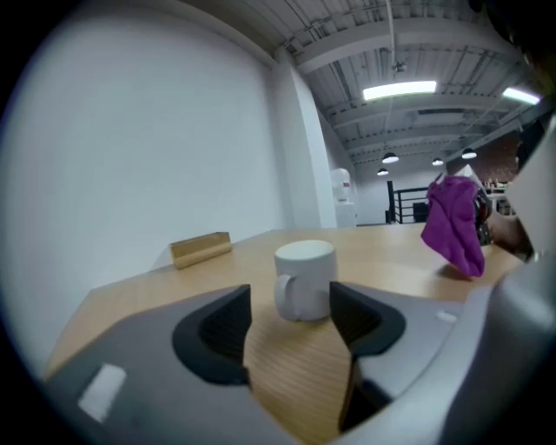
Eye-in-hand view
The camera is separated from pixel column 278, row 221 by 1.0 m.
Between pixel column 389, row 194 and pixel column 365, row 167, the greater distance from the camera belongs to pixel column 365, row 167.
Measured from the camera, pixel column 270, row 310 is 0.2 m away.
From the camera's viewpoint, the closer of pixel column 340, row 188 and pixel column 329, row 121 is pixel column 340, row 188.
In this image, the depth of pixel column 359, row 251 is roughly 0.4 m.
